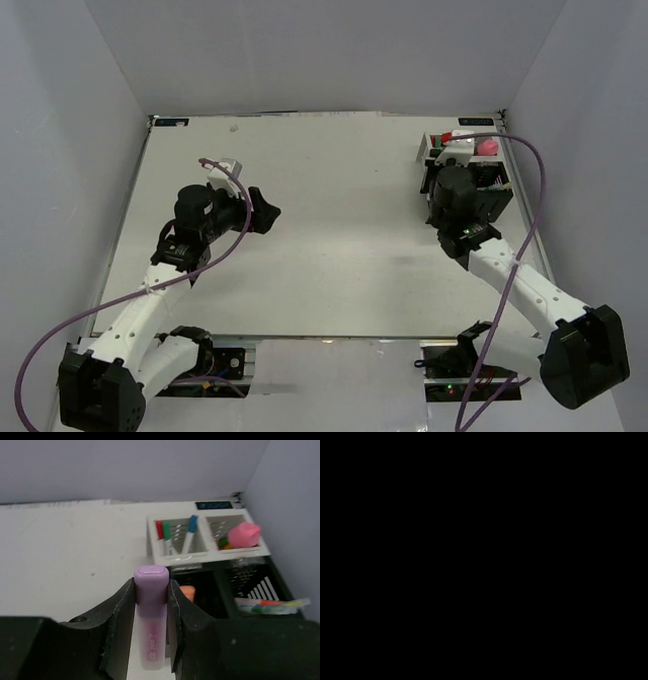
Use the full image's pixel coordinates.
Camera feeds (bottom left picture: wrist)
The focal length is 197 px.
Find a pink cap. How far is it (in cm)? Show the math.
Location: (243, 534)
Edges: (243, 522), (245, 547)
Size in the image = √((245 - 243)² + (547 - 522)²) = 25 px
Real size ≈ 4.2 cm
Depth = focal length × real size / size in the image = 197 × 4.2 / 25 = 33.1 cm
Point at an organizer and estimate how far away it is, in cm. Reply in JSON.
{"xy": [210, 557], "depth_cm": 30.1}
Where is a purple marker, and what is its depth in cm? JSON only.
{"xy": [150, 630], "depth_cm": 14.9}
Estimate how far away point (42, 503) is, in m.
0.53
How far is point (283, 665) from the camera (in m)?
0.03
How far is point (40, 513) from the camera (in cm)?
50.4
